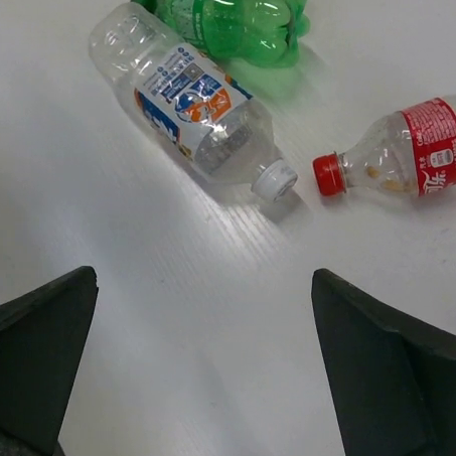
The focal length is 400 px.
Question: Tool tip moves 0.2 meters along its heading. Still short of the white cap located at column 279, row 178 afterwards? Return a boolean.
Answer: False

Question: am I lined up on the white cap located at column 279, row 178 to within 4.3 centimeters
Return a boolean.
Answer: False

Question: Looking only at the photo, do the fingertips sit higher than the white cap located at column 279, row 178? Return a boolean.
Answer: False

